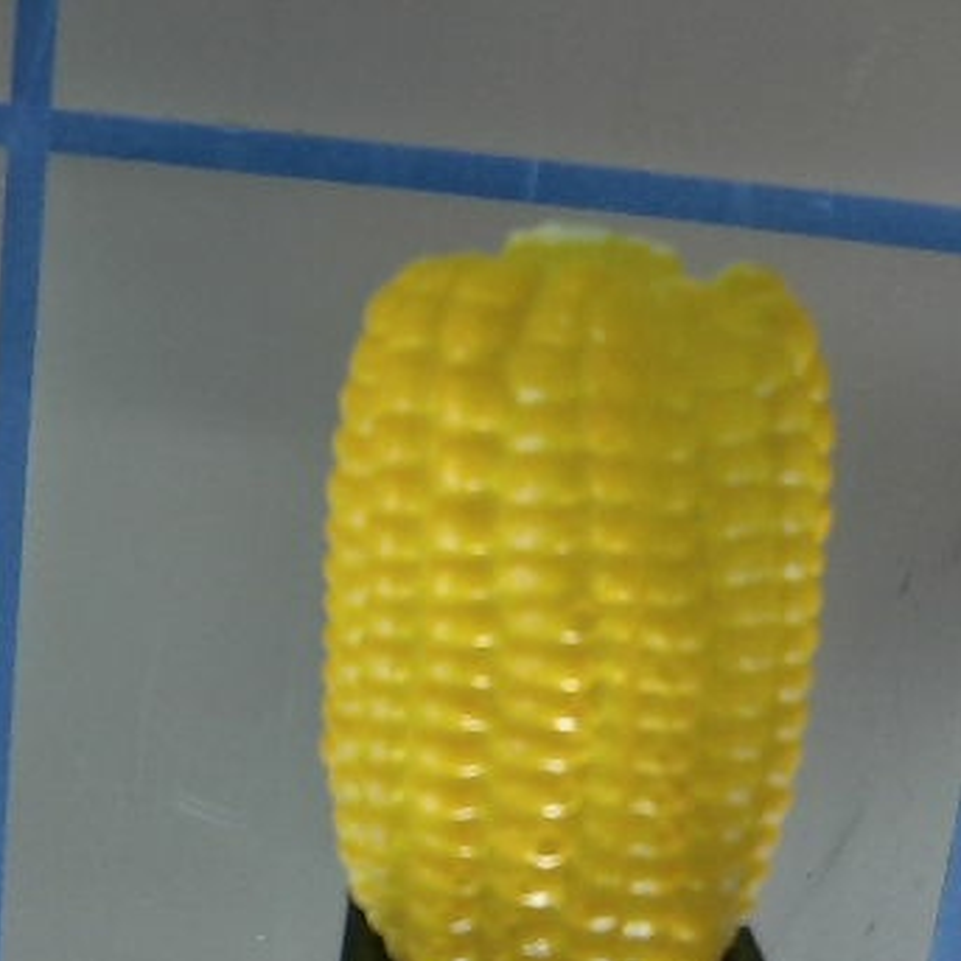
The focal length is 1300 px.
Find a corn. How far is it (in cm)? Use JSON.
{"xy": [578, 528], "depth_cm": 11.2}
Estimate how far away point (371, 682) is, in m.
0.121
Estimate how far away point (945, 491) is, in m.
0.288
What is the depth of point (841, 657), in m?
0.297
